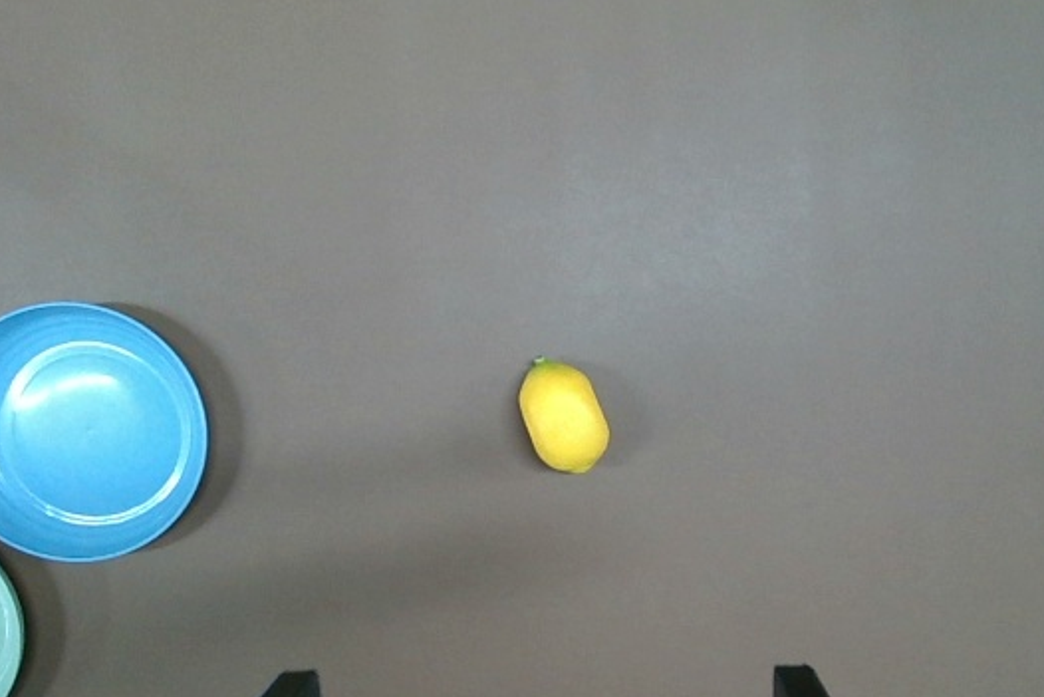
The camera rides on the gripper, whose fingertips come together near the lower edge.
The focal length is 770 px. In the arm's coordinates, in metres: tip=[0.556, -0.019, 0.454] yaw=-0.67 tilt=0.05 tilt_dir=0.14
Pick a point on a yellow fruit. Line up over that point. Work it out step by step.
Yellow fruit: at (562, 414)
Spot straight below the gripper: (562, 436)
Gap right in the picture ≈ 0.000 m
Gap up in the picture ≈ 0.016 m
Picture right, in the arm's axes = (cos(yaw), sin(yaw)) = (cos(-0.67), sin(-0.67)) = (0.784, -0.621)
Picture up, in the arm's axes = (-sin(yaw), cos(yaw)) = (0.621, 0.784)
Move = gap right × picture right + gap up × picture up = 0.000 × (0.784, -0.621) + 0.016 × (0.621, 0.784) = (0.010, 0.013) m
Goal = tip + move = (0.556, -0.019) + (0.010, 0.013) = (0.566, -0.006) m
Distance to move = √(0.010² + 0.013²) = 0.016 m
Already lined up (within 0.02 m)? 0.016 < 0.02, so yes
